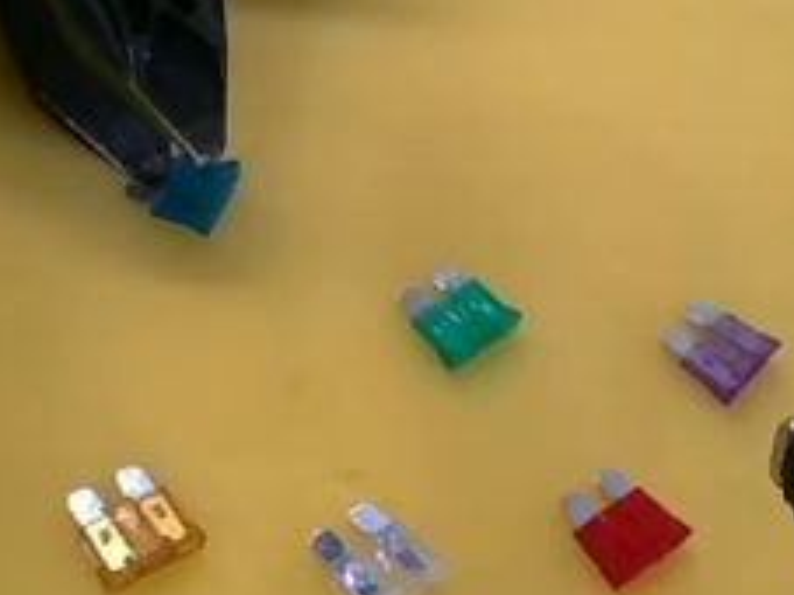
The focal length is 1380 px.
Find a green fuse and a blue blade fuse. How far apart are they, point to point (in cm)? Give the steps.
Green fuse: at (463, 320), depth ≈ 26.1 cm
Blue blade fuse: at (718, 348), depth ≈ 26.9 cm
Difference across the image ≈ 5.2 cm
Depth difference = 26.9 - 26.1 = 0.8 cm
Distance = √(difference across the image² + depth difference²) = √(5.2² + 0.8²) = 5.3 cm
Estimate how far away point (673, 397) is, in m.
0.272
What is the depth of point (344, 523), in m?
0.244
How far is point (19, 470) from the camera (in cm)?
23.7
